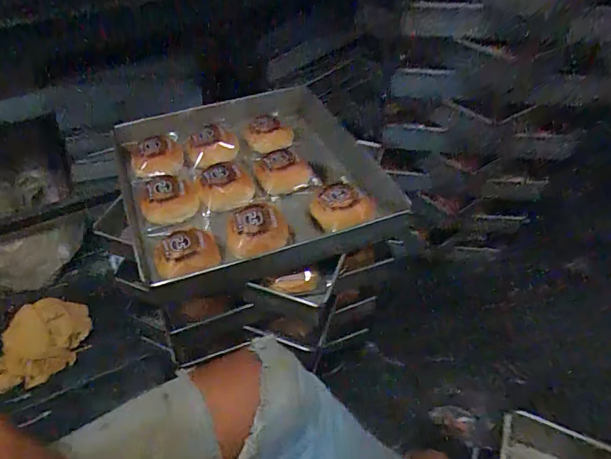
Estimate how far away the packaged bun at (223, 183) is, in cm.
71.8
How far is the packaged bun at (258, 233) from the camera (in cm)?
66.9
